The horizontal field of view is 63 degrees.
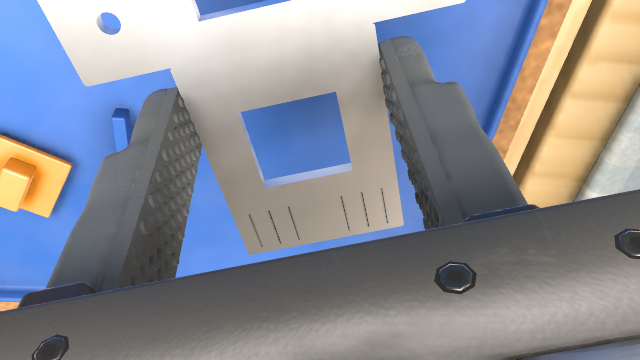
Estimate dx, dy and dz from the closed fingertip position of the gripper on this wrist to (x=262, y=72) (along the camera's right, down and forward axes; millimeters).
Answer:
(-6, -4, -9)

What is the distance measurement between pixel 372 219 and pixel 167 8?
0.307ft

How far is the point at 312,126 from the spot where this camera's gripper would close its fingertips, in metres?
0.092

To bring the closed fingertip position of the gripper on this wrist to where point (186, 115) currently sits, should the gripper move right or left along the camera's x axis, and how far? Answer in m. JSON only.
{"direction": "left", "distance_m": 0.028}

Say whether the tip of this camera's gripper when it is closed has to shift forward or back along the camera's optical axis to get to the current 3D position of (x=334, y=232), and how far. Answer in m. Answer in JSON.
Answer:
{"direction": "forward", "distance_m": 0.031}

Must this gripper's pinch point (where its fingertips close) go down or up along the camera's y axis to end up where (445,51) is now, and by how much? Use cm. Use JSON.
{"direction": "up", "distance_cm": 3.0}

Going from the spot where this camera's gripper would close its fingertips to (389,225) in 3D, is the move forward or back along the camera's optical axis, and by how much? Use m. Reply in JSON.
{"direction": "forward", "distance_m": 0.030}

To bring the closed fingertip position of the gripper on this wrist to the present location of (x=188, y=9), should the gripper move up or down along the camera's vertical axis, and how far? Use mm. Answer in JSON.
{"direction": "up", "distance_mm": 18}

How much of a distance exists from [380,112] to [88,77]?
8.1 cm

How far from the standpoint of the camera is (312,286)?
0.064 metres

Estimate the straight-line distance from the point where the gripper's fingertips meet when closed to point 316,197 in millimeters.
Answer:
38

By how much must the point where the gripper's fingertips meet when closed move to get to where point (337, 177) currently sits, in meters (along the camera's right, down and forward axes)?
(0.016, 0.024, 0.016)

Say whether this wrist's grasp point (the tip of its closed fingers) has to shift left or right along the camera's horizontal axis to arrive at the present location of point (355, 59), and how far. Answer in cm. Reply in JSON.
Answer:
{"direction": "right", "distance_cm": 2.0}

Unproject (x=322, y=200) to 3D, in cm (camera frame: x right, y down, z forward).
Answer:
(0.1, 0.7, 17.2)

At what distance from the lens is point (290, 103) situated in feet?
0.768

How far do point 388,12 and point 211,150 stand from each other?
65 mm

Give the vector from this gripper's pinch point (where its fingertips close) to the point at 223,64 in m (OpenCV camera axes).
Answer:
(-0.016, -0.006, -0.011)

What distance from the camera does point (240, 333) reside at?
0.198 feet

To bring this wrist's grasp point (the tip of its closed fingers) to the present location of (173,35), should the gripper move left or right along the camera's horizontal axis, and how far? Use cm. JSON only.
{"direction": "left", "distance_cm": 2.8}

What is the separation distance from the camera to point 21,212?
263 mm
